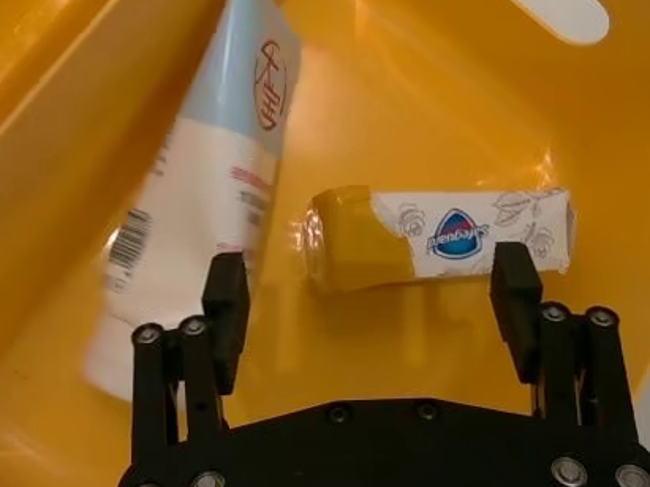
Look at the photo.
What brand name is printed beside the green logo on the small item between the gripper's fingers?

The logo is blue and red rather than green, and the brand name on it is Safeguard.

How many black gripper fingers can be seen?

There are two black gripper fingers.

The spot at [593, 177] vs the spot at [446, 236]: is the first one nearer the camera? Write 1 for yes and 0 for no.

0

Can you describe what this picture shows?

A black two-fingered gripper reaches into a yellow-orange plastic container holding a white and light-blue tube and a small Safeguard item with a torn-looking white wrapper.

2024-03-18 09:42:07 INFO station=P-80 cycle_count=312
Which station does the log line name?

Station P-80

